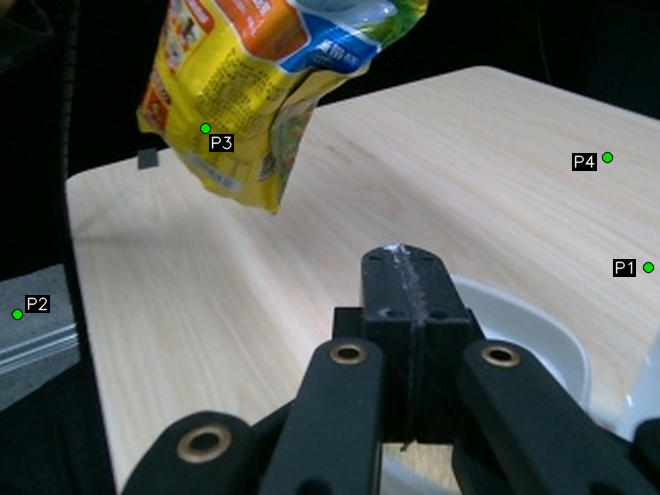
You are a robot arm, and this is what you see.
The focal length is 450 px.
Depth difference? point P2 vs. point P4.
Subtracting the depth of point P4 from that of point P2 gives 0.903 metres.
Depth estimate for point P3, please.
Point P3 lies at roughly 0.228 metres from the camera.
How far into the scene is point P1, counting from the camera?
The range from the camera to point P1 is 0.307 metres.
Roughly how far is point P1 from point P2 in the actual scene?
Measured in 3D, the distance from point P1 to point P2 is 1.542 metres.
